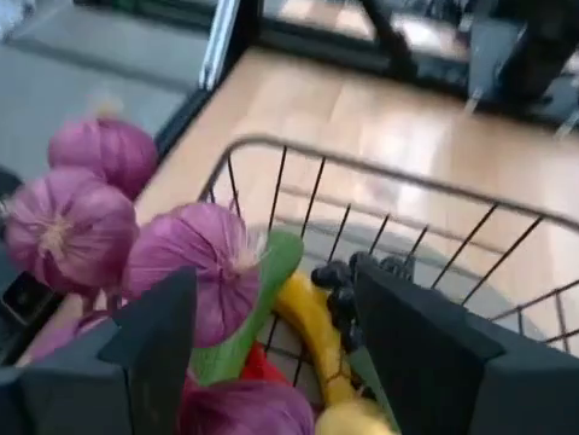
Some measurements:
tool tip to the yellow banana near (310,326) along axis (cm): 11.9
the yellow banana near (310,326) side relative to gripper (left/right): right
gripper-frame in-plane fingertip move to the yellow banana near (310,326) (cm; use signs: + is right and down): (3.2, 10.3)
